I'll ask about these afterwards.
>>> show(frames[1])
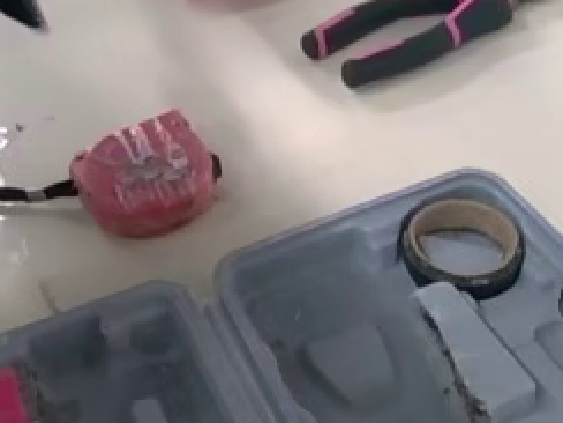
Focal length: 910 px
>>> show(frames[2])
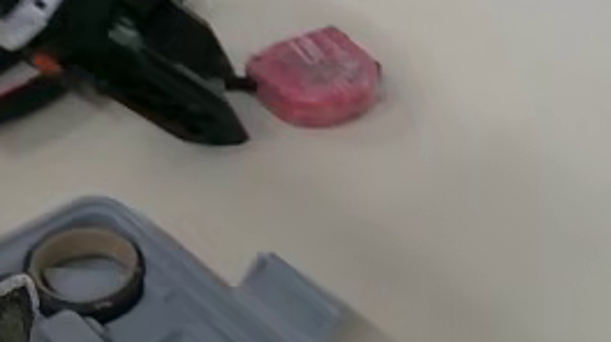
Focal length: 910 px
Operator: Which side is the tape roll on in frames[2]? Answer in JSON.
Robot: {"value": "left"}
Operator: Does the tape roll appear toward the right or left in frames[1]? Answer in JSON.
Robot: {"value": "right"}
